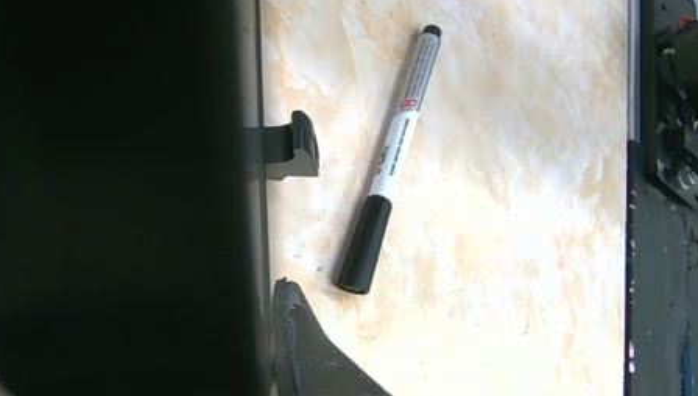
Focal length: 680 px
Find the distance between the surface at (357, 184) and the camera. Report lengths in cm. 27.8 centimeters
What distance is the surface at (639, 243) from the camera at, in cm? 43.6 centimeters
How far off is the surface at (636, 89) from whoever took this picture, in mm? 489 millimeters
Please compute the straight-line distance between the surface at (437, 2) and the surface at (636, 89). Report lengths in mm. 209 millimeters
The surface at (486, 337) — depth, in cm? 31.5 centimeters
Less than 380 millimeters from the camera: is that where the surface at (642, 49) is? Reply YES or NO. NO
